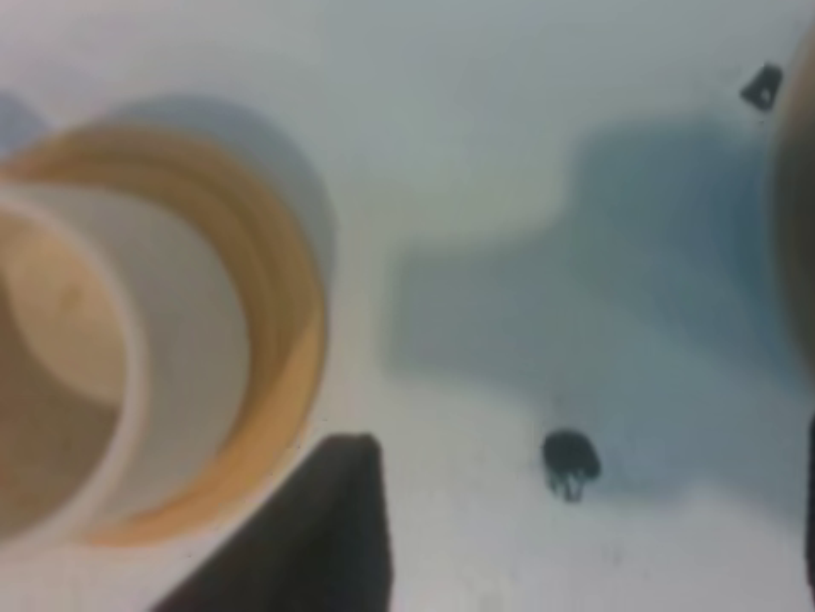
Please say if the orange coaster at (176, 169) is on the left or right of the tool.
left
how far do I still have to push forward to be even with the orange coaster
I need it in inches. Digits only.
2.6
